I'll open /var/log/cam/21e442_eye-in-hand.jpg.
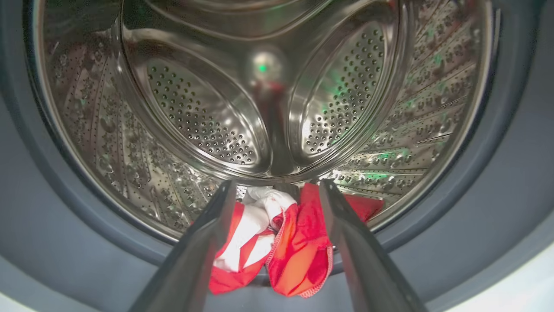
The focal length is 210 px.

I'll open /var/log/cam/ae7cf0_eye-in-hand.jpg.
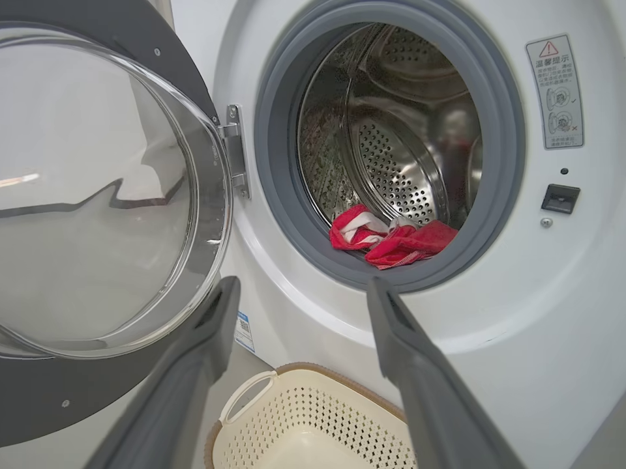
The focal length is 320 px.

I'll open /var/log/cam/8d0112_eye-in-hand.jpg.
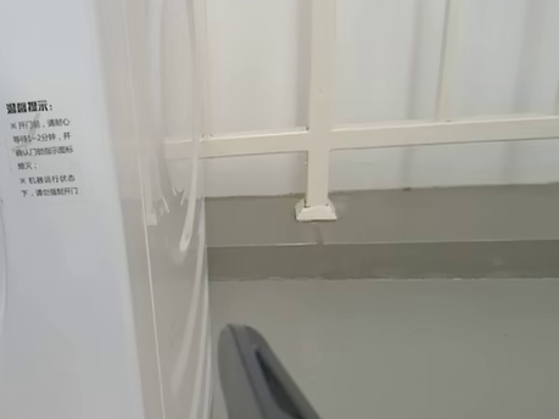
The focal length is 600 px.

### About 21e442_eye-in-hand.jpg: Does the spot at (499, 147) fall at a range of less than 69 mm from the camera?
no

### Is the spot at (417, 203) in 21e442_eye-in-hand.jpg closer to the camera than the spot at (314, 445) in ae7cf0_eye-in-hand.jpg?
yes

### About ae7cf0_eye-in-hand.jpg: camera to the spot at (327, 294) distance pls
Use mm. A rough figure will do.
around 502 mm

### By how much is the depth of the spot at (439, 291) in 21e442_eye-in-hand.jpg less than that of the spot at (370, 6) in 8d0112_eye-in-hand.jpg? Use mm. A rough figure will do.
1163 mm

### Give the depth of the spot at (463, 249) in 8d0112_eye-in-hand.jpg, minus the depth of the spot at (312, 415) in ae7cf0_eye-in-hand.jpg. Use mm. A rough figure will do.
662 mm

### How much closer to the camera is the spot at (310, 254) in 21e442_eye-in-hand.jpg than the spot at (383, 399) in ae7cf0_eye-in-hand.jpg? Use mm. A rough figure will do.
292 mm

